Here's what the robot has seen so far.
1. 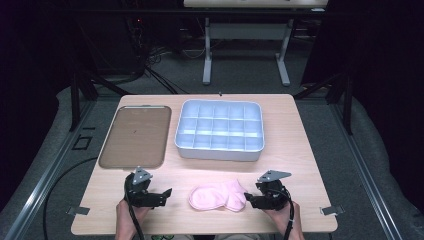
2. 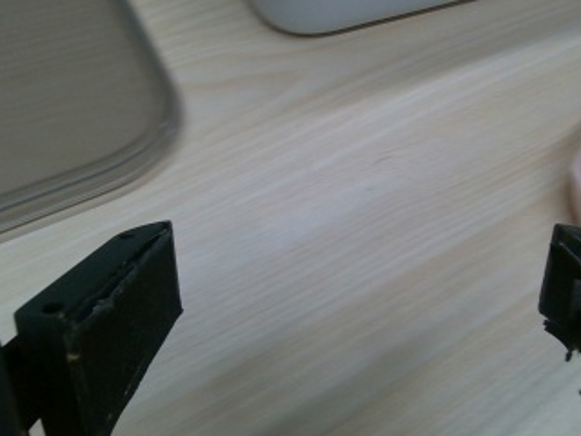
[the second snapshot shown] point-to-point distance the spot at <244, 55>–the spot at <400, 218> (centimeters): 11
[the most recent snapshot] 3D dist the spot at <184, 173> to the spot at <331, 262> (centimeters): 7
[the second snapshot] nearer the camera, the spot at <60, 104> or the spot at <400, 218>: spot at <400, 218>
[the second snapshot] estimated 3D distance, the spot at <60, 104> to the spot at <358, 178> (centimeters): 13
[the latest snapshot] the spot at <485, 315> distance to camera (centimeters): 13
